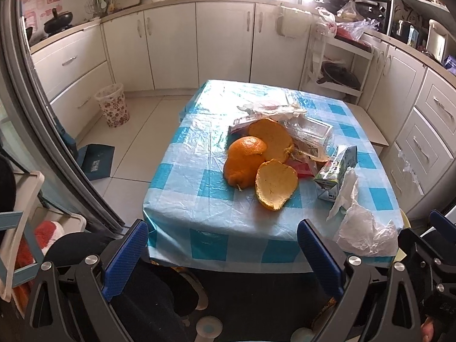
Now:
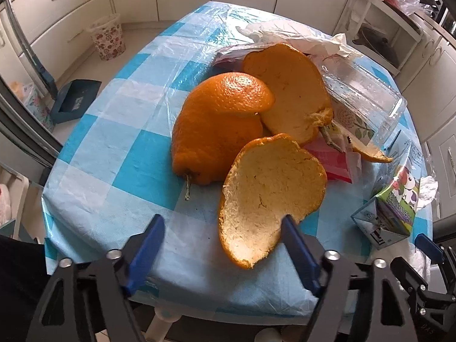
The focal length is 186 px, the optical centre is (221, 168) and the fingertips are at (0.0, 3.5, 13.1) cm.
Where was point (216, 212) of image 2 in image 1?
[253, 196]
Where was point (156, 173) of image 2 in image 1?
[219, 187]
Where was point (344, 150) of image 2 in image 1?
[306, 162]
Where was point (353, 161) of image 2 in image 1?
[312, 166]
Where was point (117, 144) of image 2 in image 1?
[193, 177]
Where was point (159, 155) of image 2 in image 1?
[218, 179]
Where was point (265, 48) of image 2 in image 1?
[257, 121]
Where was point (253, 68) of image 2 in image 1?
[253, 131]
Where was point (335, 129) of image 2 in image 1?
[300, 153]
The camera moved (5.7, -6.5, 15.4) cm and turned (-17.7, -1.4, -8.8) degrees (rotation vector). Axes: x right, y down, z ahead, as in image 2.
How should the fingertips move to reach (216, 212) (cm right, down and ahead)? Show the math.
In image 1: (253, 196)
Lens distortion: small
With the camera's turn undone = (253, 196) rotated by (17.7, 1.4, 8.8) degrees = (257, 143)
Shift in y = 143 - 212 = -69 px
Pixels from centre = 143 - 168 = -25 px
Depth = (focal length * move down - pixels from centre * move ahead) / shift = (186 * (-6.5) - (-25) * 15.4) / (-69) = (-1209 - (-385)) / (-69) = -824 / (-69) = 11.9 cm
Right of the camera = (x - centre x) * depth / focal length = (216 - 221) * 11.9 / 186 = -0.3 cm
Down from the camera = (y - centre y) * depth / focal length = (212 - 168) * 11.9 / 186 = 2.8 cm
From the fingertips = (right, down, depth) - fingertips = (-0.3, 2.8, 11.9) - (0.0, 3.5, 13.1) = (-0.3, -0.7, -1.2) cm
Between the fingers? yes
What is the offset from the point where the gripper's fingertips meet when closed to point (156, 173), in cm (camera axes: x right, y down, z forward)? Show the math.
In image 1: (219, 187)
Lens distortion: small
With the camera's turn undone = (219, 187) rotated by (17.7, 1.4, 8.8) degrees = (225, 129)
Shift in x = 225 - 156 = 69 px
Pixels from centre = 225 - 221 = 4 px
Depth = (focal length * move right - pixels from centre * move ahead) / shift = (186 * 5.7 - 4 * 15.4) / 69 = (1060.2 - 61.6) / 69 = 998.6 / 69 = 14.5 cm
Right of the camera ≈ -5.3 cm
Down from the camera ≈ 0.4 cm
From the fingertips = (right, down, depth) - fingertips = (-5.3, 0.4, 14.5) - (0.0, 3.5, 13.1) = (-5.3, -3.1, 1.4) cm
Between the fingers? no
